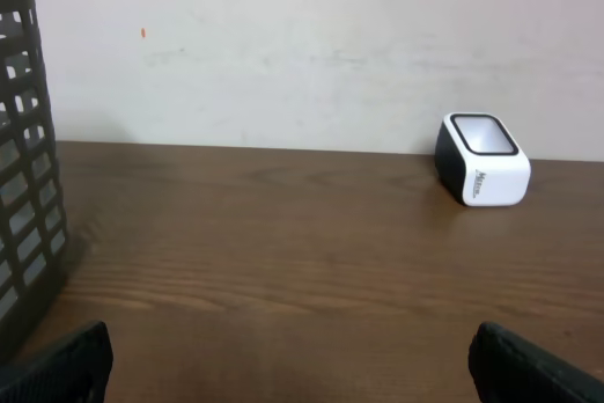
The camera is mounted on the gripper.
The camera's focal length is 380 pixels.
Along the gripper's forward direction, how far do the fingertips have left to the white barcode scanner? Still 36.6 centimetres.
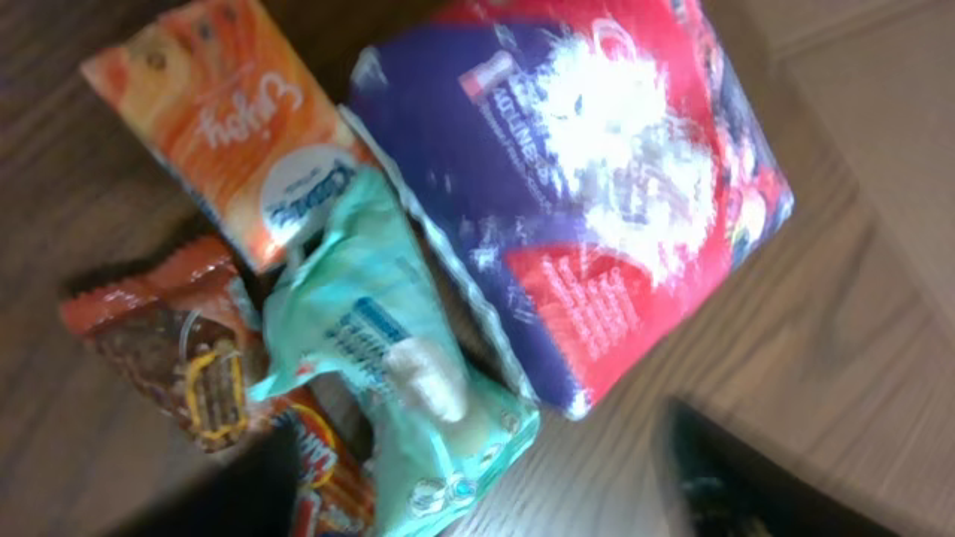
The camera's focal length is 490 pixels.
Along the gripper's forward direction, how far do the fingertips have left to the mint-green plastic wipes packet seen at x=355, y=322? Still 5.8 centimetres.
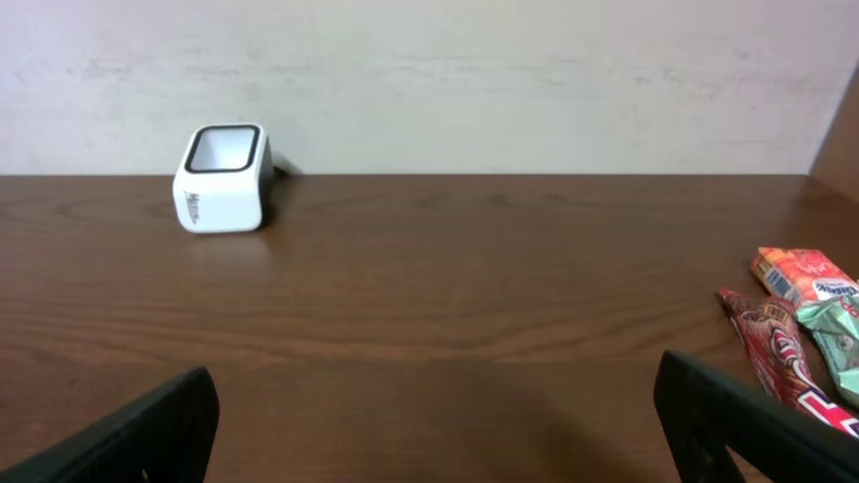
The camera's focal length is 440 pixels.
Along the gripper's forward direction, how far do the fingertips have left to the white barcode scanner? Still 37.0 centimetres.
